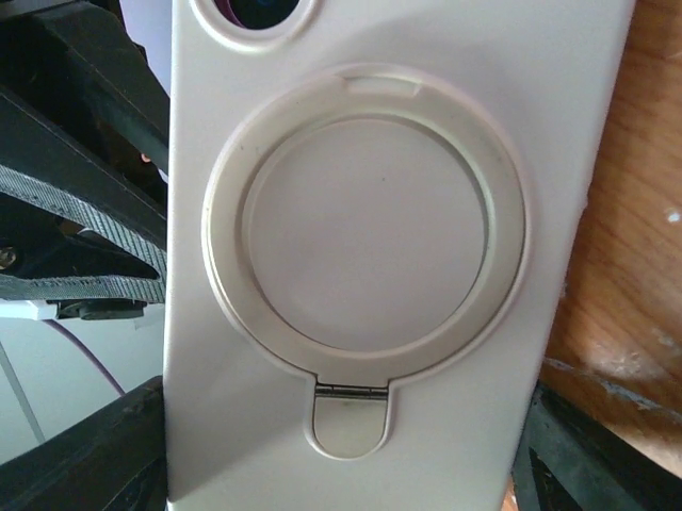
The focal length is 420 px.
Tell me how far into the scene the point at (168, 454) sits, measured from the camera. 8.7 cm
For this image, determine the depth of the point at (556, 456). 8.0 cm
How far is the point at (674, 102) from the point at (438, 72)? 3.7 cm
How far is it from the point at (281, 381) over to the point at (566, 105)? 7.1 cm
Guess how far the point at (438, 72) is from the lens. 6.9 cm
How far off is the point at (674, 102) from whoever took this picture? 6.5 cm
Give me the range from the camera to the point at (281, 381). 8.2 cm
